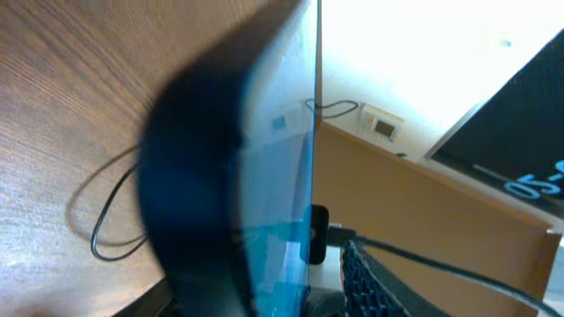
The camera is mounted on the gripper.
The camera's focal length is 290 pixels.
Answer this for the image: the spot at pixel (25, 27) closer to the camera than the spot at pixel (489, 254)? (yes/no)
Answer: Yes.
